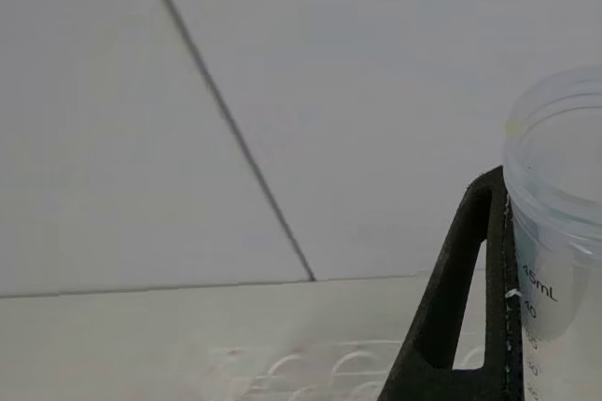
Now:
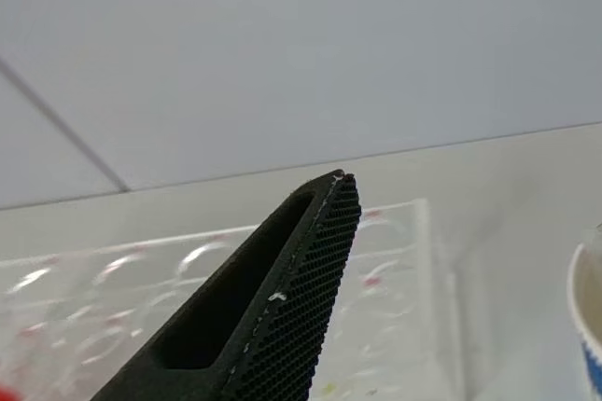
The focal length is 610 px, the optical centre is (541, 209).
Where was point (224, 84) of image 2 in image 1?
[422, 210]
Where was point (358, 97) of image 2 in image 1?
hidden
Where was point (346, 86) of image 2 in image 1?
hidden
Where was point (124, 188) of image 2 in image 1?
[311, 277]
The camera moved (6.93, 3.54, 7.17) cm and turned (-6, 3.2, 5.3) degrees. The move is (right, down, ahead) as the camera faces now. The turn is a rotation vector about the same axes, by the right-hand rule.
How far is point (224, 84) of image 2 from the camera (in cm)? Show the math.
Match in image 1: (422, 210)
Lens distortion: small
Without the rotation = (422, 210) rotated by (6, -3.2, -5.3) degrees = (383, 158)
Parallax in x = 383 - 224 = 159 px
Pixels from centre = 383 - 541 = -158 px
Depth = (focal length * move right - pixels from centre * move ahead) / parallax = (610 * 6.93 - (-158) * 7.17) / 159 = (4227.3 - (-1132.86)) / 159 = 5360.16 / 159 = 33.7 cm
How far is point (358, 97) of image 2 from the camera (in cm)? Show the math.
Match in image 1: hidden, so can't triangulate
Estimated depth ~ 35.7 cm
